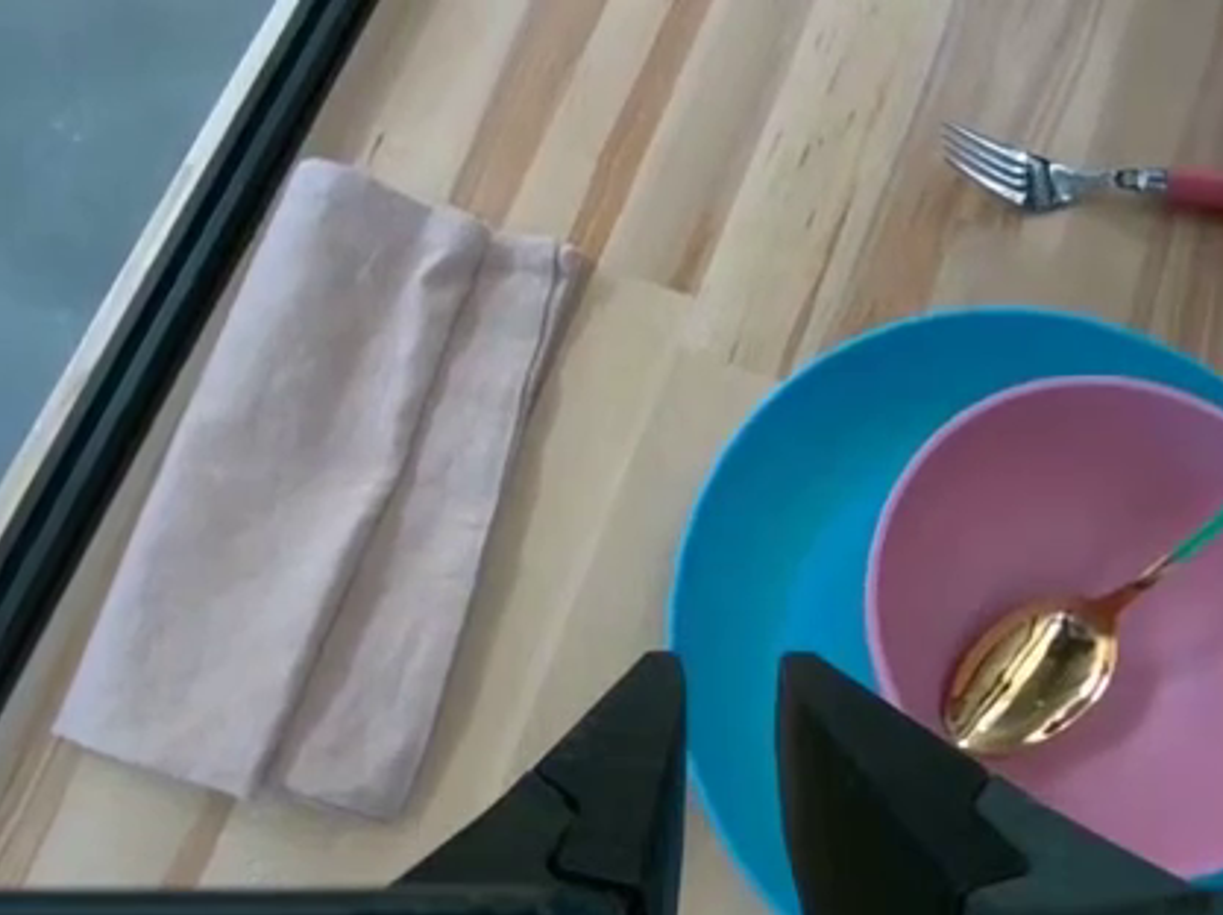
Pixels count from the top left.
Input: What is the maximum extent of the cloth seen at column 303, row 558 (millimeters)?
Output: Probably 233 mm.
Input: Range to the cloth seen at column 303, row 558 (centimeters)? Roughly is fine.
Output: Maybe 35 cm.
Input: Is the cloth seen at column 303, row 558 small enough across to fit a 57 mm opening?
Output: no
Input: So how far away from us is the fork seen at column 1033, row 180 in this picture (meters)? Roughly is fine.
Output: Roughly 0.41 m from the viewpoint.
